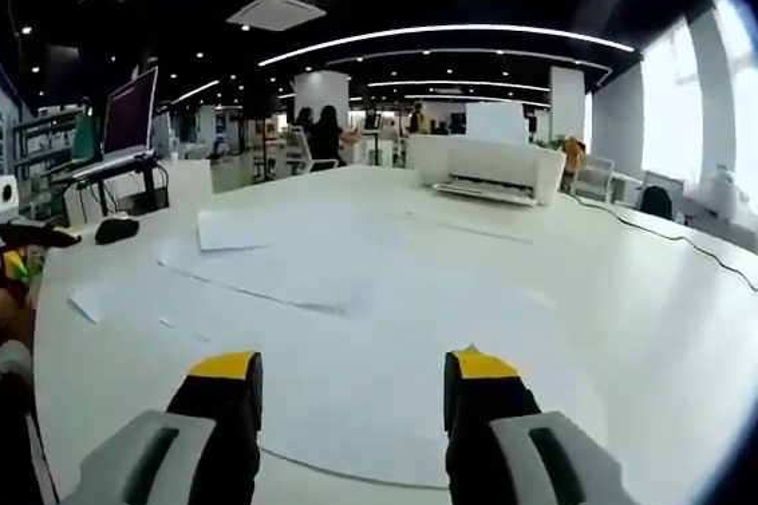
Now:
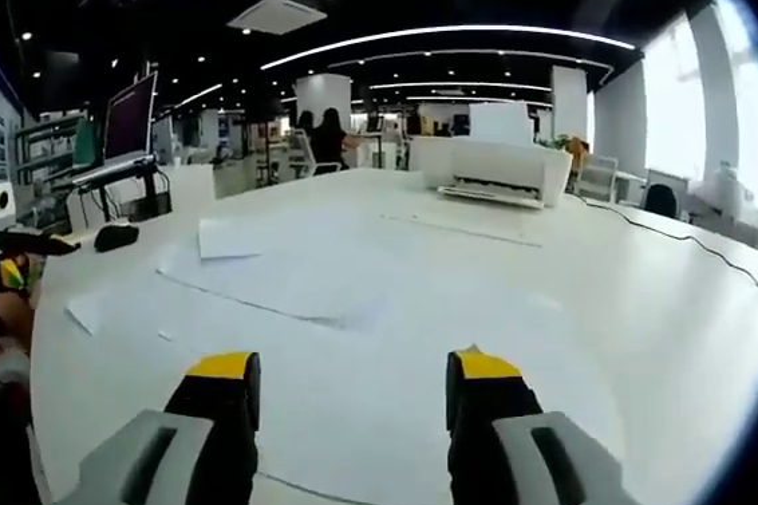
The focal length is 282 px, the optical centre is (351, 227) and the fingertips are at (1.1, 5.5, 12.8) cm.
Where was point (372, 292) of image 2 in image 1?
[367, 283]
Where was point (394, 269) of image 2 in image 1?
[389, 262]
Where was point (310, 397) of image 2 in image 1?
[308, 379]
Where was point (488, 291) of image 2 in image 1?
[480, 285]
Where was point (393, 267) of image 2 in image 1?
[387, 260]
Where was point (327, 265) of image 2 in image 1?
[324, 258]
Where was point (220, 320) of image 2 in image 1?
[220, 308]
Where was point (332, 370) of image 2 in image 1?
[329, 355]
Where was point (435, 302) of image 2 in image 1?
[429, 294]
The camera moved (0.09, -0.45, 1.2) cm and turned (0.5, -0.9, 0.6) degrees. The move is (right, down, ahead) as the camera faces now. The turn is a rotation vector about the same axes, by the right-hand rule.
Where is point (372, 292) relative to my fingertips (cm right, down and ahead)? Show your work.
Same point in image 1: (367, 283)
Lens distortion: small
Corrected for the turn = (367, 283) rotated by (-0.5, 0.9, -0.6) degrees = (372, 285)
Disparity in y = 285 - 292 = -7 px, too small to triangulate
Depth ≈ 27.5 cm
Right of the camera ≈ 2.0 cm
Down from the camera ≈ 6.5 cm
From the fingertips = (right, down, depth) - fingertips = (2.0, 6.5, 27.5) - (1.1, 5.5, 12.8) = (0.9, 1.0, 14.7) cm
If I closed now, would that point be between the fingertips? no
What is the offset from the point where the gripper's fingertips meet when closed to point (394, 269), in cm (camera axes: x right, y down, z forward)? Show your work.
Same point in image 1: (389, 262)
Lens distortion: small
Corrected for the turn = (389, 262) rotated by (-0.5, 0.9, -0.6) degrees = (394, 264)
Disparity in y = 264 - 269 = -5 px, too small to triangulate
Depth ≈ 32.2 cm
Right of the camera = (x - centre x) · depth / focal length = (394 - 351) · 32.2 / 282 = 4.9 cm
Down from the camera = (y - centre y) · depth / focal length = (269 - 227) · 32.2 / 282 = 4.8 cm
From the fingertips = (right, down, depth) - fingertips = (4.9, 4.8, 32.2) - (1.1, 5.5, 12.8) = (3.8, -0.7, 19.4) cm
If I closed now, would that point be between the fingertips? no
